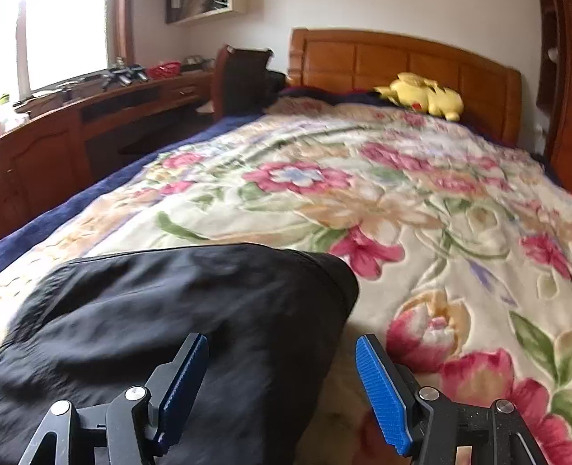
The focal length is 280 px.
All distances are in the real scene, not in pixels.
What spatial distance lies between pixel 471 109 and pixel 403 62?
46.5 cm

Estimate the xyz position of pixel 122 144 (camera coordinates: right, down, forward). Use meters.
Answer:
(-0.804, -0.459, 1.216)

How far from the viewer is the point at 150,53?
5.181 feet

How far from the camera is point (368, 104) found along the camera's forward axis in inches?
48.31

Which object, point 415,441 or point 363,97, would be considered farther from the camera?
point 363,97

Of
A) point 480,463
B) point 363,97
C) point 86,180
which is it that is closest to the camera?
point 480,463

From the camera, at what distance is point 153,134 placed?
1.387 metres

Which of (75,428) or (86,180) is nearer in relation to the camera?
(75,428)

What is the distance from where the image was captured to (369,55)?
53.92 inches

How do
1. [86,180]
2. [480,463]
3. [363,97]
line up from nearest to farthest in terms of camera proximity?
[480,463], [86,180], [363,97]

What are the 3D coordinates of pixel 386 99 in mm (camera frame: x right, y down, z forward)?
(493, -674, 1260)

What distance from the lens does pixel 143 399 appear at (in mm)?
62

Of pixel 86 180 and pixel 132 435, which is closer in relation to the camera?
pixel 132 435

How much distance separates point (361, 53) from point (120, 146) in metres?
1.381

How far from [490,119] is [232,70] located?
1413 millimetres

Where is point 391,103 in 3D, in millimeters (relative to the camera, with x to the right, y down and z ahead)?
(512, -650, 1247)

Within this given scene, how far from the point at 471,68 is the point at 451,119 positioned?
1.581 feet

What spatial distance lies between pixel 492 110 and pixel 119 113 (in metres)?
1.966

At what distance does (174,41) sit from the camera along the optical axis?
170.6 cm

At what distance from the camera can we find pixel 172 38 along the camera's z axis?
1687mm

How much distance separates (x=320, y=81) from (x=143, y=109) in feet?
3.229

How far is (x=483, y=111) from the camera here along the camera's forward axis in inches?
49.38

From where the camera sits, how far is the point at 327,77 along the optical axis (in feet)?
4.889
